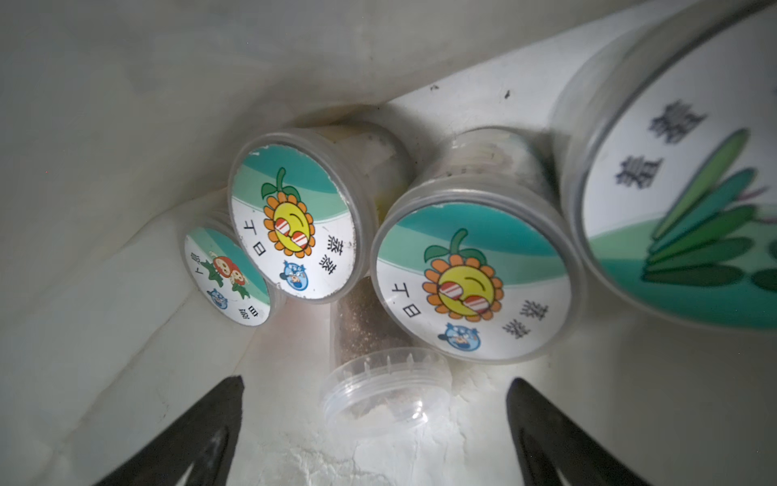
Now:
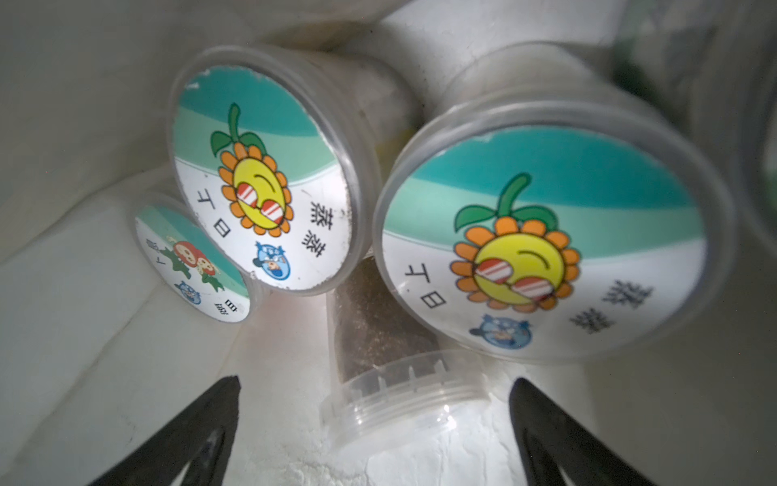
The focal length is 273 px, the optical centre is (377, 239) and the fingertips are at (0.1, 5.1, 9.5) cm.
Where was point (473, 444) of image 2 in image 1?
[440, 436]
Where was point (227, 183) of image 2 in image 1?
[269, 217]
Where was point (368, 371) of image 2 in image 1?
[357, 358]
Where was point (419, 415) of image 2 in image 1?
[397, 398]
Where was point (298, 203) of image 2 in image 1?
[319, 235]
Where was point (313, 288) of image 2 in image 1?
[324, 298]
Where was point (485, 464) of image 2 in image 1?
[446, 449]
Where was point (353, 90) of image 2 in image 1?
[362, 160]
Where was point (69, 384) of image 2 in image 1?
[122, 365]
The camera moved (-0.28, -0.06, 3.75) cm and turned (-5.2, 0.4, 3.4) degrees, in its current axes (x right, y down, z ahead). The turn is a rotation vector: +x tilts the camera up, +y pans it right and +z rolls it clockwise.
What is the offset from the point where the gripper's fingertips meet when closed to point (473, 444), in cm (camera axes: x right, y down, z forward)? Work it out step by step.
In image 1: (440, 436)
Lens distortion: small
With the camera's turn undone = (440, 436) rotated by (5.2, -0.4, -3.4) degrees = (445, 397)
Disparity in y = 397 − 444 = -47 px
Pixels from centre = 397 − 239 = 158 px
Depth = (focal length × move down − pixels from centre × move ahead) / disparity = (273 × (-0.06) − 158 × 3.75) / (-47) = (-16.38 − 592.5) / (-47) = -608.88 / (-47) = 13.0 cm
Right of the camera ≈ 4.5 cm
Down from the camera ≈ 9.2 cm
Offset = (right, down, depth) − fingertips = (4.5, 9.2, 13.0) − (0.1, 5.1, 9.5) = (4.4, 4.1, 3.5) cm
Would closing now pinch that exact spot? no
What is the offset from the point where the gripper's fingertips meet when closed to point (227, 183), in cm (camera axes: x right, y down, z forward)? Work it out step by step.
In image 1: (269, 217)
Lens distortion: small
With the camera's turn undone = (269, 217) rotated by (5.2, -0.4, -3.4) degrees = (264, 198)
Disparity in x = 264 − 227 = 37 px
Pixels from centre = 264 − 377 = -113 px
Depth = (focal length × move right − pixels from centre × move ahead) / disparity = (273 × (-0.28) − (-113) × 3.75) / 37 = (-76.44 − (-423.75)) / 37 = 347.31 / 37 = 9.4 cm
Right of the camera = (x − centre x) × depth / focal length = (227 − 377) × 9.4 / 273 = -5.2 cm
Down from the camera = (y − centre y) × depth / focal length = (183 − 239) × 9.4 / 273 = -1.9 cm
Offset = (right, down, depth) − fingertips = (-5.2, -1.9, 9.4) − (0.1, 5.1, 9.5) = (-5.3, -7.0, -0.1) cm
Would closing now pinch that exact spot? no
